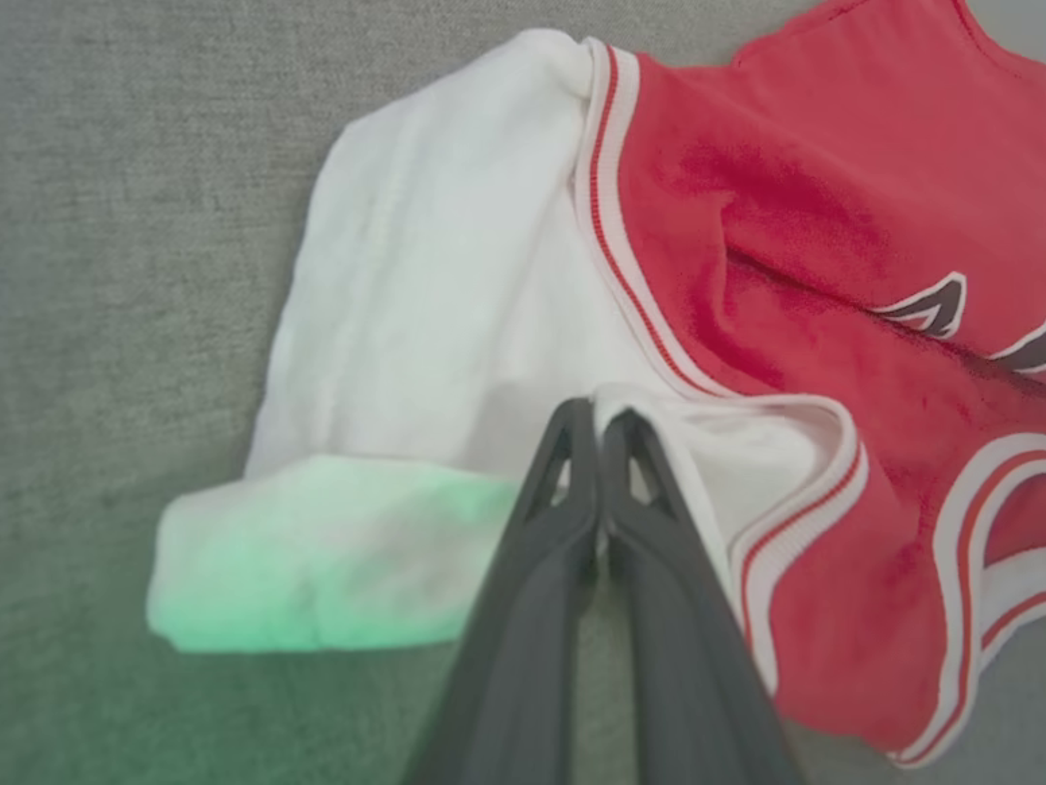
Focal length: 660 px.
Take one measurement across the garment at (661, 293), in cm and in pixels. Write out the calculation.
True size ≈ 19.0 cm
Edge pixels: (486, 54), (968, 711)
Size in pixels = √((968 − 486)² + (711 − 54)²) = 815 px
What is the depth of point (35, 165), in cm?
10.9
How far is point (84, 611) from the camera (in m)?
0.09
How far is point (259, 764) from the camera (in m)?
0.10
